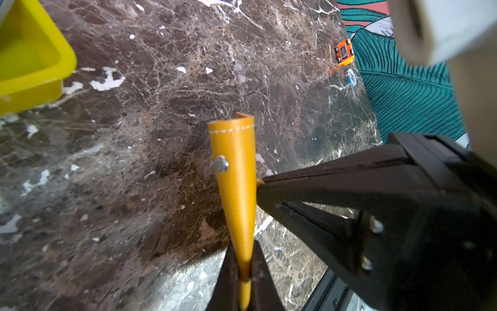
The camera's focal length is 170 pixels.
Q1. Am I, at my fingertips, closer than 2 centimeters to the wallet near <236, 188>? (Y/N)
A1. N

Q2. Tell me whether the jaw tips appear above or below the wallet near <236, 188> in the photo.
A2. below

